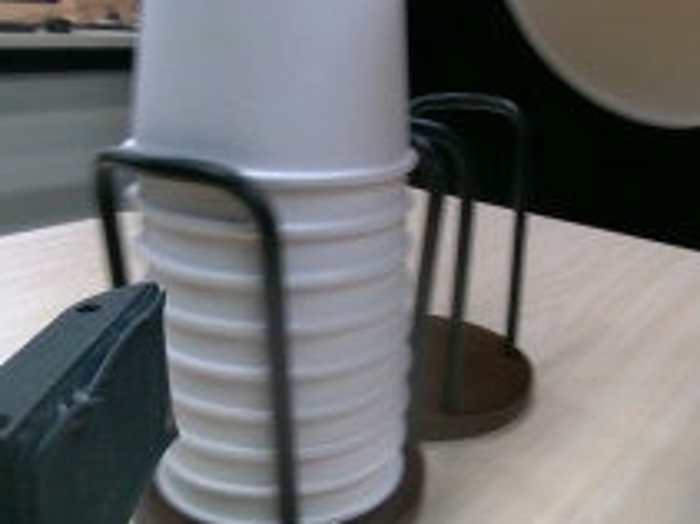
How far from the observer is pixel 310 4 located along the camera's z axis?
0.182 meters

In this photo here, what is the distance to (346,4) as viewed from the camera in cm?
18.6

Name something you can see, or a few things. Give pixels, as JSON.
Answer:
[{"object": "empty wire holder", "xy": [472, 359]}]

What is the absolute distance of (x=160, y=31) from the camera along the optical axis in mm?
190

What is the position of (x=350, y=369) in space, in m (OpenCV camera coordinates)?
(0.000, 0.032, 0.212)

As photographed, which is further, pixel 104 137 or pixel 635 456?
pixel 104 137

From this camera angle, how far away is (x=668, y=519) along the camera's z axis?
0.839 ft

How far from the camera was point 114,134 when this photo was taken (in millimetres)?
1650

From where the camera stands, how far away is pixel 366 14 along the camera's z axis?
190 mm

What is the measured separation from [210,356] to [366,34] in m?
0.099

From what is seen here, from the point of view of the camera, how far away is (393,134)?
0.207 metres

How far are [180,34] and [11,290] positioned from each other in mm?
308

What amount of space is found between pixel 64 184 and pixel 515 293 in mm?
1442

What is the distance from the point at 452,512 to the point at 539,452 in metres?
0.056

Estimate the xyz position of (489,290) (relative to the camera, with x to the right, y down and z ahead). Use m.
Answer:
(0.092, 0.019, 0.472)

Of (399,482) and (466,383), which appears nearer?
(399,482)

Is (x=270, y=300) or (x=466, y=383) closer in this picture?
(x=270, y=300)

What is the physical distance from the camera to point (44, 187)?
1559mm
